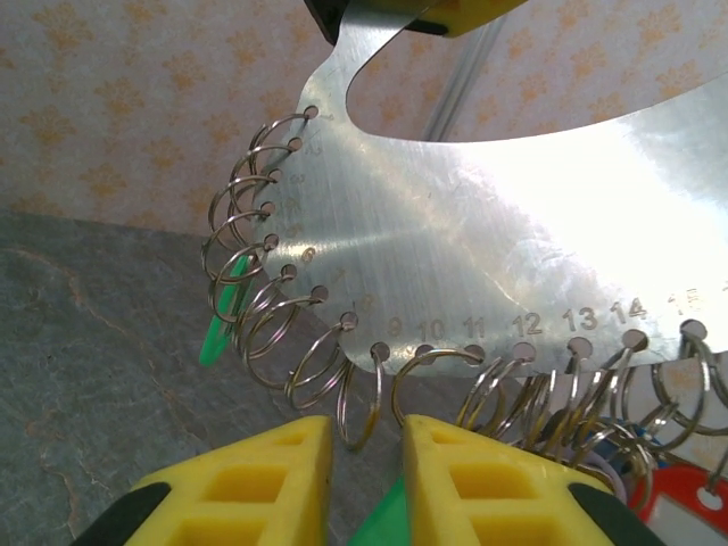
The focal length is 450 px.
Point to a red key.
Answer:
(683, 495)

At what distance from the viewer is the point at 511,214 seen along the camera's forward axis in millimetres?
93

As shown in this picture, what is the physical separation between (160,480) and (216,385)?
395 millimetres

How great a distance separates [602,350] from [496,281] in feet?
0.08

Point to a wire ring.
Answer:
[307, 358]

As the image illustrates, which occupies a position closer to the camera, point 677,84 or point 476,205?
point 476,205

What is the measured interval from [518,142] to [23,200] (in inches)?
28.49

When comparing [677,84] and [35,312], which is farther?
[677,84]

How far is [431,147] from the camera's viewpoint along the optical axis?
0.10 meters

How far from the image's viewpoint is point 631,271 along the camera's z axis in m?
0.08

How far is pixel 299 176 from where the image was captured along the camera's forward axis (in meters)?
0.11

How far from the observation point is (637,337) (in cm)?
8.1

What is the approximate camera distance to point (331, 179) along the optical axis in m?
0.11

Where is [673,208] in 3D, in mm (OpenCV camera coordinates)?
(58, -12, 84)

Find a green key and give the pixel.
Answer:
[218, 330]

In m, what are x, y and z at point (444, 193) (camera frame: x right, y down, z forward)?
(0.017, -0.017, 0.099)

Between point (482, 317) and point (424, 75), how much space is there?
82.7 centimetres

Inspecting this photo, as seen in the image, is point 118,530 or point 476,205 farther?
point 476,205

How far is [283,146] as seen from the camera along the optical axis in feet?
0.37

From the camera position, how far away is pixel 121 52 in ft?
1.89
